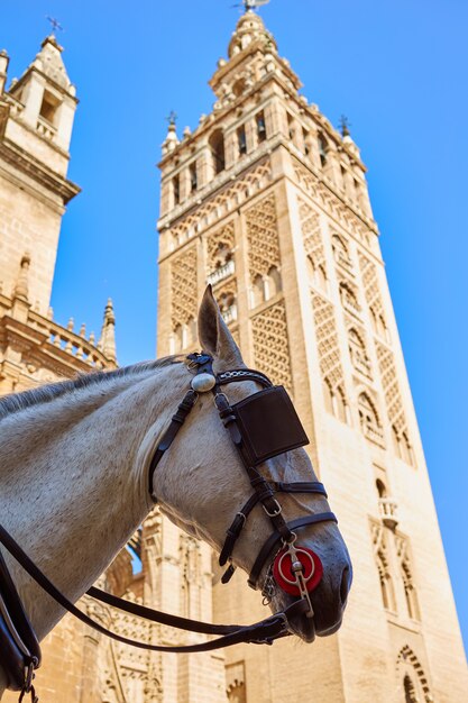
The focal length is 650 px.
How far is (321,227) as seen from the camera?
2245cm

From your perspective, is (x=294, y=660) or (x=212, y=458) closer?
(x=212, y=458)

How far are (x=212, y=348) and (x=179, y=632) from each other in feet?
38.0

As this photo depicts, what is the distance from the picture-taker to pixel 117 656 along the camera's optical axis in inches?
444

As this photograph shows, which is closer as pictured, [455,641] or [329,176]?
[455,641]

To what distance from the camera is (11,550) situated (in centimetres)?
182

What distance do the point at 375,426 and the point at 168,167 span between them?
15.7 meters

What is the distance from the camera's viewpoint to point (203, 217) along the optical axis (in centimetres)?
2473

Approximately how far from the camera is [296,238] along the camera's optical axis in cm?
2044

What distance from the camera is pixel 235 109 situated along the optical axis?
27.1 metres

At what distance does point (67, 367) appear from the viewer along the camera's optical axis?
10.2 meters

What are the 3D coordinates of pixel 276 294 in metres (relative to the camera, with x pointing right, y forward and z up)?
(1.32, 19.95, 1.75)

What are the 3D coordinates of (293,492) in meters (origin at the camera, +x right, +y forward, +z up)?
(0.18, 1.92, -0.42)

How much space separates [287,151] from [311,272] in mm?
5261

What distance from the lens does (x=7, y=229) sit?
11.4m

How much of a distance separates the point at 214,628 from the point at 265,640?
0.68 ft

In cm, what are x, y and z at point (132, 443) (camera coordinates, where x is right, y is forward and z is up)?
(-34, 217, -31)

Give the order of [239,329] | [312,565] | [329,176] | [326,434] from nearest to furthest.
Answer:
1. [312,565]
2. [326,434]
3. [239,329]
4. [329,176]

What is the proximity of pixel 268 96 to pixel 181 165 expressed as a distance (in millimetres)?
4840

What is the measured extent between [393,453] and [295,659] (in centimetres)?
739

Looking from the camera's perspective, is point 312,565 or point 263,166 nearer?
point 312,565

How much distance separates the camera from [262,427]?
201cm

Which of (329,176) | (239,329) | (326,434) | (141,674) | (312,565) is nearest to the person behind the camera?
(312,565)
